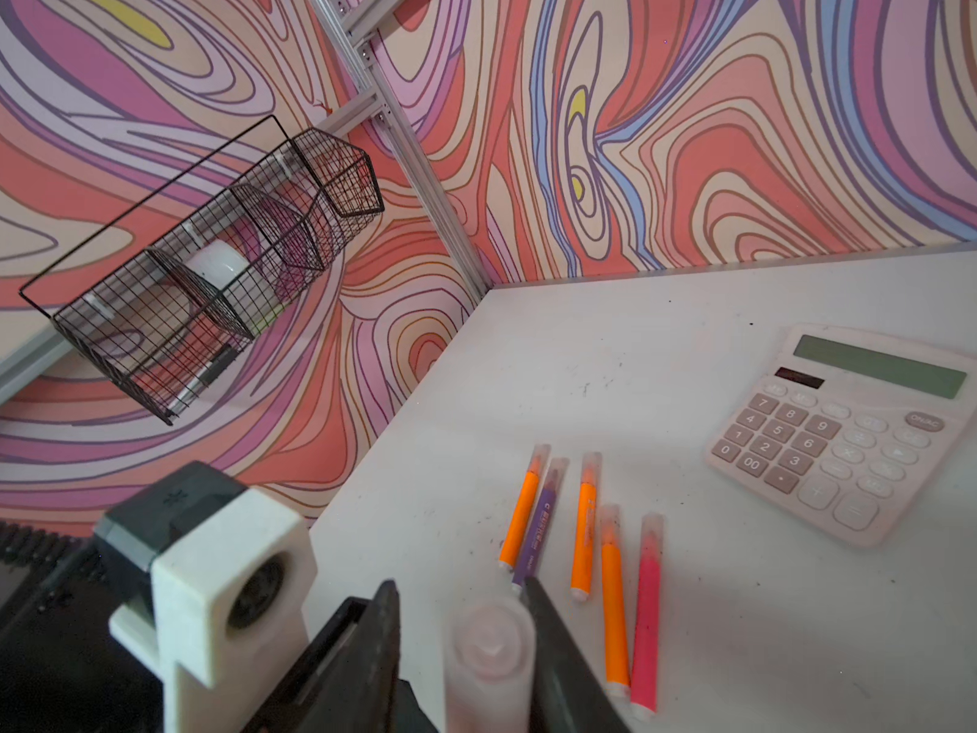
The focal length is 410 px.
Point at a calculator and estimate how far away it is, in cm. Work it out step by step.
Pixel: (835, 438)
Edges: (789, 511), (896, 338)
Size in pixels = sqrt((896 - 789)**2 + (511 - 338)**2) = 203 px
Physical size ~ 15.2 cm
Distance from the camera = focal length * physical size / size in pixels = 410 * 15.2 / 203 = 30.7 cm
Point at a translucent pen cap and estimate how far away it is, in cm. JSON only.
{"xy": [542, 449], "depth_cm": 46.7}
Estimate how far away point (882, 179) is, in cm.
40.8
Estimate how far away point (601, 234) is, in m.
0.634
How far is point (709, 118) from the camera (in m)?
0.460
